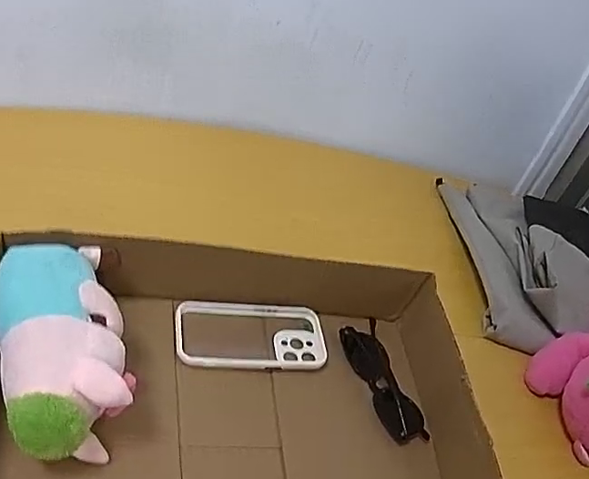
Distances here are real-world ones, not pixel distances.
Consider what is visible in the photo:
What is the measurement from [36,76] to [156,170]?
25.7 centimetres

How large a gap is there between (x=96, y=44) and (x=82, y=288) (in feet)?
1.607

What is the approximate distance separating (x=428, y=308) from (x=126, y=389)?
34.9cm

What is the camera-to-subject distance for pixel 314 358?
56.5 centimetres

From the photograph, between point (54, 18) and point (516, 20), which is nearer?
point (54, 18)

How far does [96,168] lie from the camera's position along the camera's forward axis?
0.721 m

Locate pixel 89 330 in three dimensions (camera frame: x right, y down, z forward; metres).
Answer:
(-0.156, 0.066, 0.402)

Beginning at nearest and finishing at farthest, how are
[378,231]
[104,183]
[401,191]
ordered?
[104,183]
[378,231]
[401,191]

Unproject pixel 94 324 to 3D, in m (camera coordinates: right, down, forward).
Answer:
(-0.155, 0.063, 0.412)

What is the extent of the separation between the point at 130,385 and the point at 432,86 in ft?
2.386

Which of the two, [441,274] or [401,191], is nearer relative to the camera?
[441,274]

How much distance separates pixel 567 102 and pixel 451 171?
278 mm

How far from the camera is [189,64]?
0.817 metres

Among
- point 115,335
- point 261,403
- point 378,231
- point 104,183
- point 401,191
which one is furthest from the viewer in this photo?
point 401,191

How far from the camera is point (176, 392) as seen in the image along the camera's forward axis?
19.20 inches

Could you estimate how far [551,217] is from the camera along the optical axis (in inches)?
36.31

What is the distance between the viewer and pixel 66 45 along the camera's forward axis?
0.751m

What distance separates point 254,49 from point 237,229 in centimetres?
30.3

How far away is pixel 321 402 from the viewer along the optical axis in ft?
1.753

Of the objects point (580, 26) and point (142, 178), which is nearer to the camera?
point (142, 178)

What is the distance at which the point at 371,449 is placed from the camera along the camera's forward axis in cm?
51.0

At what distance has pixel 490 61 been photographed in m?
0.893

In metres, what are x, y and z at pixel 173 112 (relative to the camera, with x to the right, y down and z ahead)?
(-0.186, -0.208, 0.867)
